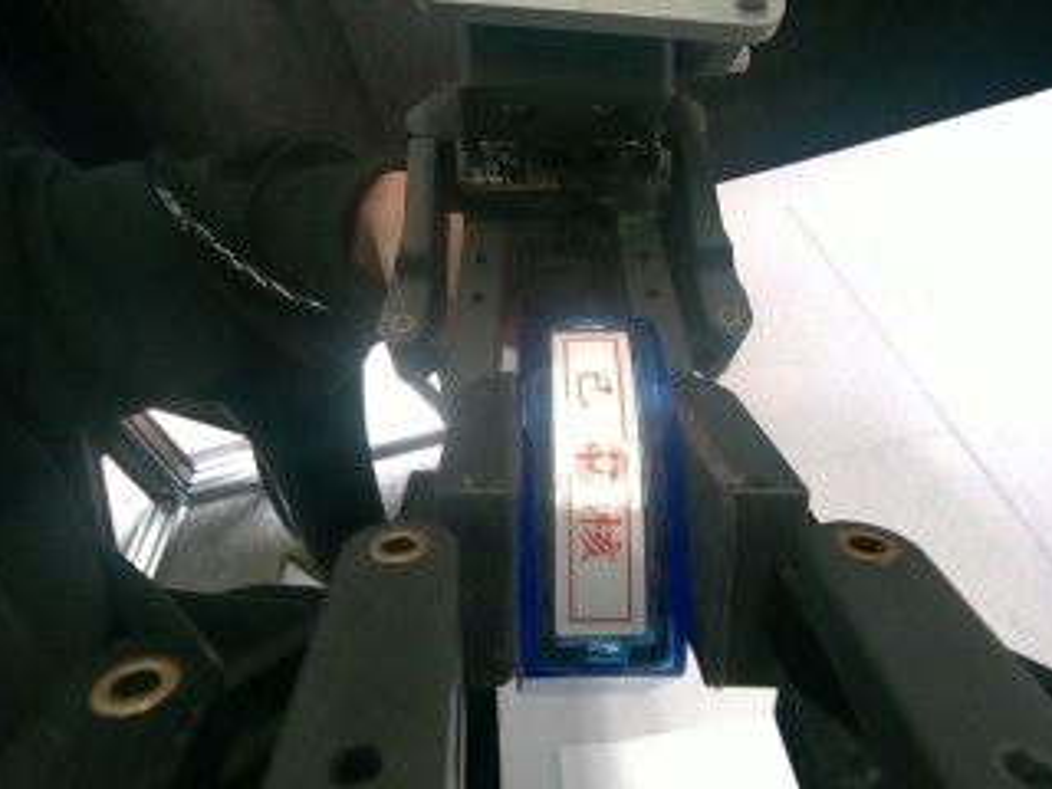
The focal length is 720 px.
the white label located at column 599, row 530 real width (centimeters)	1.0
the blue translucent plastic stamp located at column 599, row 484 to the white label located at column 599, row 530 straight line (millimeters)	6
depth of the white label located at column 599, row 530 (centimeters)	8.7
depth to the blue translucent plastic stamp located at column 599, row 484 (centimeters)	8.8
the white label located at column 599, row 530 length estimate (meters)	0.039
